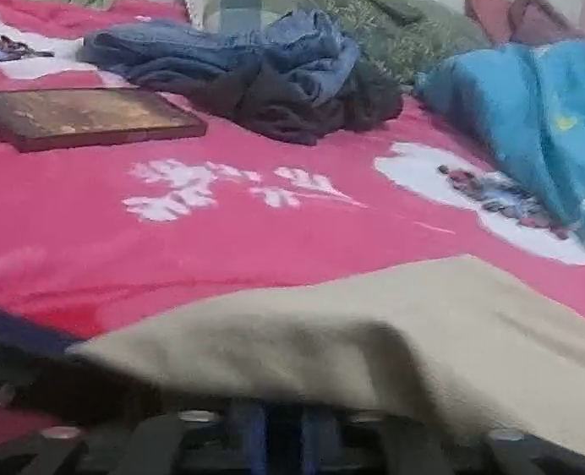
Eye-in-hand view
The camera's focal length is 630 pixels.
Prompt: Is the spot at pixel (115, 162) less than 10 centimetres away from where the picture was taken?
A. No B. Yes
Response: A

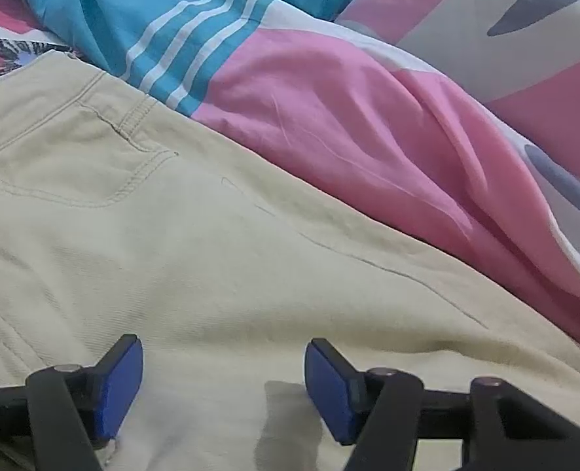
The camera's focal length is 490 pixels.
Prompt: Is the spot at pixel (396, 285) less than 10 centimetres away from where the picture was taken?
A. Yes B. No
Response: B

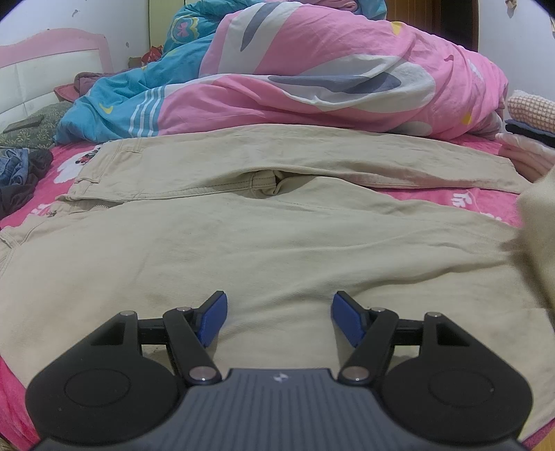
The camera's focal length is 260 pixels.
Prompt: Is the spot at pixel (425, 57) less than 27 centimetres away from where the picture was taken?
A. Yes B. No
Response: B

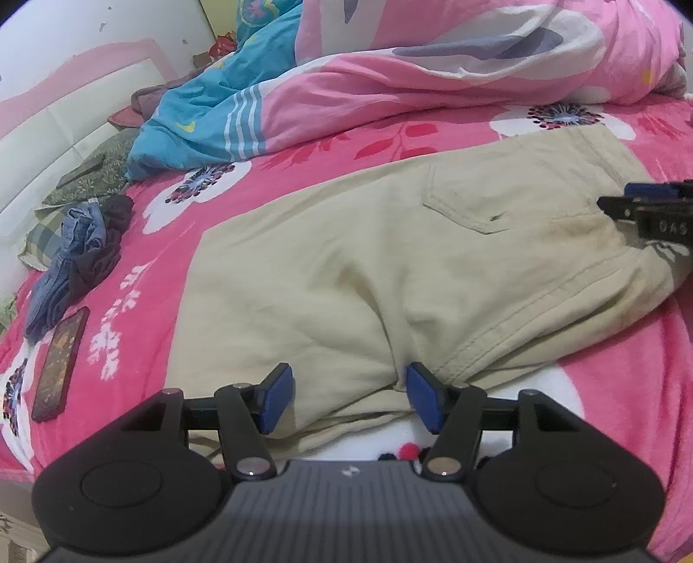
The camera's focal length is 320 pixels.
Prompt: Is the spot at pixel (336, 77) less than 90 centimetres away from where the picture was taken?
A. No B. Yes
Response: B

